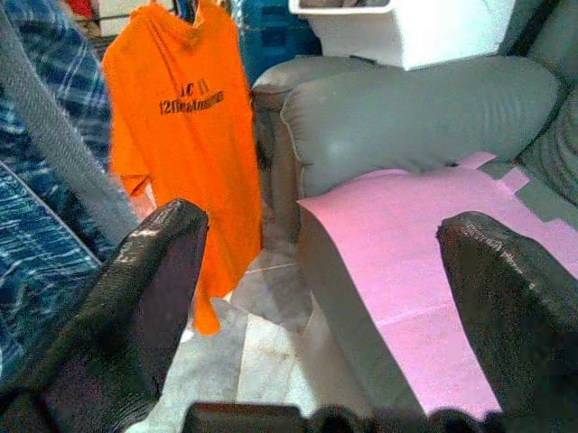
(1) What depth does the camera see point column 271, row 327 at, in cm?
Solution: 96.9 cm
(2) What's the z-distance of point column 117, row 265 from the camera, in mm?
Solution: 67 mm
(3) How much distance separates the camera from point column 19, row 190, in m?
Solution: 0.151 m
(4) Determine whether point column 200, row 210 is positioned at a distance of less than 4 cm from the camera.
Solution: no
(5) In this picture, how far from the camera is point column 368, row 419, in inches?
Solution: 2.2 in
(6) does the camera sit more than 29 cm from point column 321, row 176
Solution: yes
